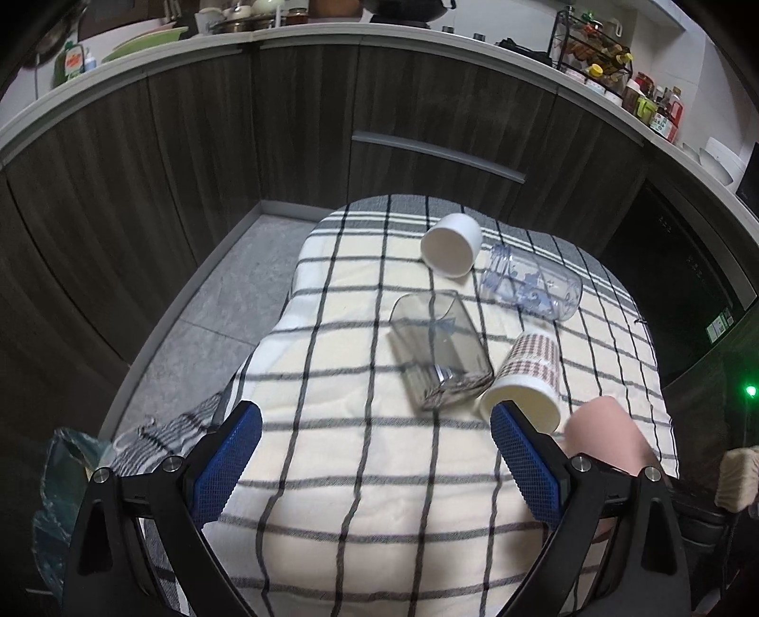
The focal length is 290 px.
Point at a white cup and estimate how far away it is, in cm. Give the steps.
Pixel: (451, 245)
Endpoints: (434, 225), (472, 265)
Size in the image = sqrt((472 - 434)^2 + (265 - 225)^2) = 55 px
True size ≈ 6.3 cm
Distance = focal length * true size / size in the image = 290 * 6.3 / 55 = 33.2 cm
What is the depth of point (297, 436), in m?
0.220
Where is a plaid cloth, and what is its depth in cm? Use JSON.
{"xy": [365, 504], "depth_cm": 19.3}
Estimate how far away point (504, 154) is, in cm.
75.2
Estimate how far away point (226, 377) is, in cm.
74.7
